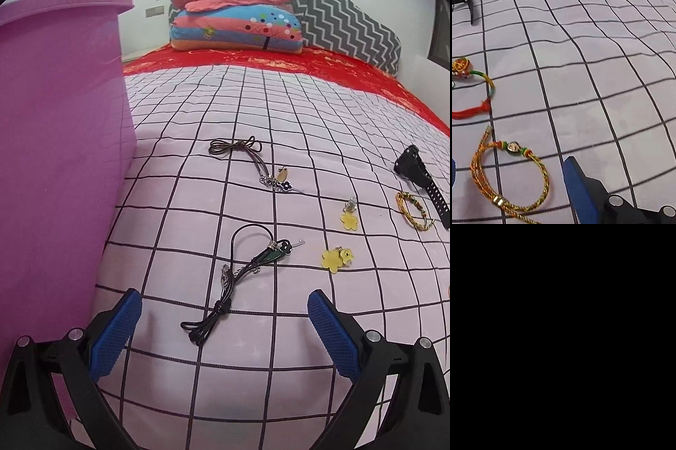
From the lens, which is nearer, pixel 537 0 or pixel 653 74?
pixel 653 74

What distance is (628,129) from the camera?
156 mm

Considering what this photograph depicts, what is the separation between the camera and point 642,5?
27.9cm

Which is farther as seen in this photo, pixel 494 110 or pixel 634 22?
pixel 634 22

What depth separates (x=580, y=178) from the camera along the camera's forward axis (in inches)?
3.81

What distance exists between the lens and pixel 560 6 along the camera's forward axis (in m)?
0.248

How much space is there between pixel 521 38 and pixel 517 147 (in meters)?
0.119

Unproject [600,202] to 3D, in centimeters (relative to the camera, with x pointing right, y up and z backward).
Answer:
(1.8, -3.9, -8.0)

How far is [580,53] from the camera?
19.2 cm

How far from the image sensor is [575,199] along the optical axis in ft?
0.311

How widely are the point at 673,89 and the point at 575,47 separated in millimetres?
110

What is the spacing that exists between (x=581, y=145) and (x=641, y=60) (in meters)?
0.116

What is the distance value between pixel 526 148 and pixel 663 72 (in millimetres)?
158

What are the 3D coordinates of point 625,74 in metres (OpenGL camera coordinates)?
(0.061, 0.035, -0.182)

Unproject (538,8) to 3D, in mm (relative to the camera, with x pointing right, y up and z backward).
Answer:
(-28, 139, -238)

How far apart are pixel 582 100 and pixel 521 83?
55mm

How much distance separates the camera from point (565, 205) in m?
0.123

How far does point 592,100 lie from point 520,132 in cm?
6.6

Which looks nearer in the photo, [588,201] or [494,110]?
[588,201]

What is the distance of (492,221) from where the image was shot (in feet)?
0.359

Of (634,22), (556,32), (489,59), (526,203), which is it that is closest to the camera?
(526,203)

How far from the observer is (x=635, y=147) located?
0.148 m

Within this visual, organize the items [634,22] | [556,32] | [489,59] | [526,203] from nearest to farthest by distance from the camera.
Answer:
1. [526,203]
2. [489,59]
3. [556,32]
4. [634,22]
